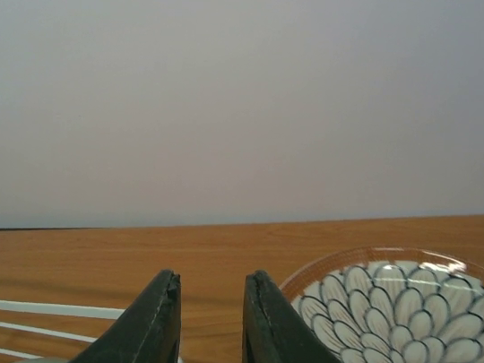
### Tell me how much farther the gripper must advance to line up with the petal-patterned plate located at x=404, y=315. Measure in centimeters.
About 12.0 cm.

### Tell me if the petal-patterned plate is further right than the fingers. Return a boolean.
True

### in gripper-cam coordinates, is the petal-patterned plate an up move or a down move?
Down.

